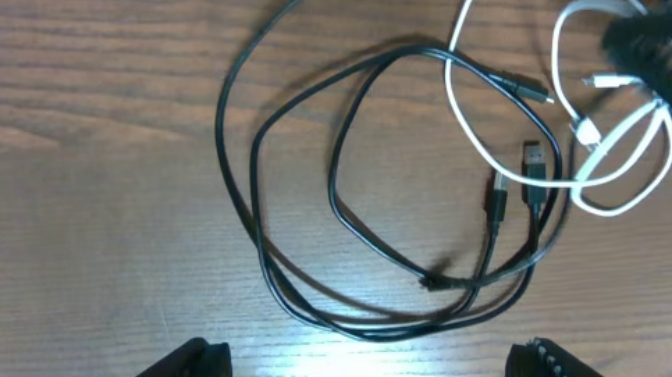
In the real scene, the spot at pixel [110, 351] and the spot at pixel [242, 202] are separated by 12.8 cm, point to point.
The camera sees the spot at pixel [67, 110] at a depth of 28.2 cm.
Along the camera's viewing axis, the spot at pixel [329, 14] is 28.6 cm out.
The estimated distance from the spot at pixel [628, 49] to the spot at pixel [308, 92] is 17.5 cm.
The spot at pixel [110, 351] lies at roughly 29.5 cm from the camera.
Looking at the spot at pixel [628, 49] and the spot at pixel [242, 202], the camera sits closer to the spot at pixel [628, 49].
